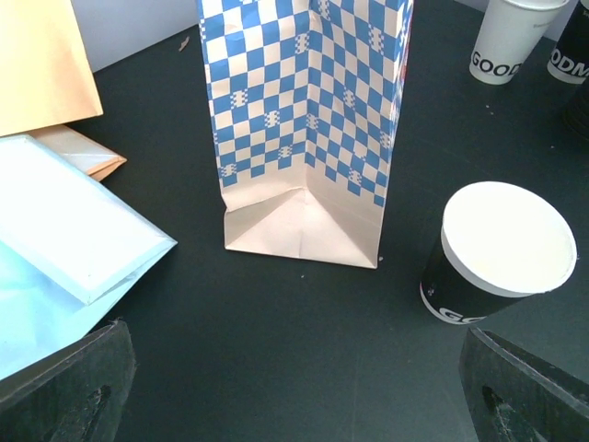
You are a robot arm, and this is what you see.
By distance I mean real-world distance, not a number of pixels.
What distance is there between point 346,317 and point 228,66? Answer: 0.228 m
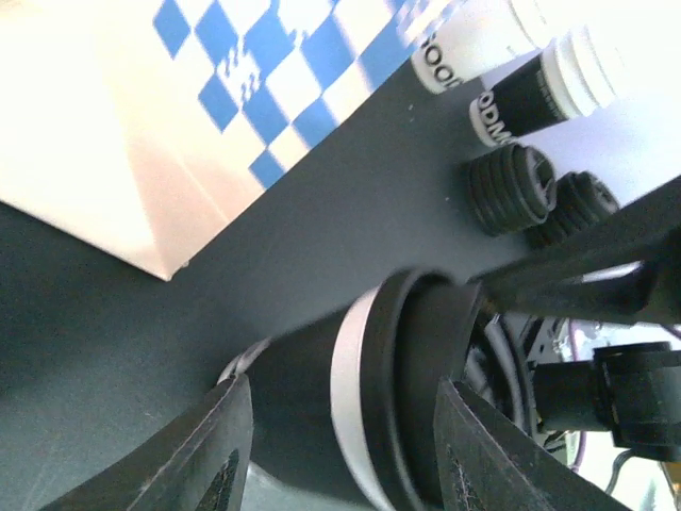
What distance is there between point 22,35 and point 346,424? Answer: 0.151 m
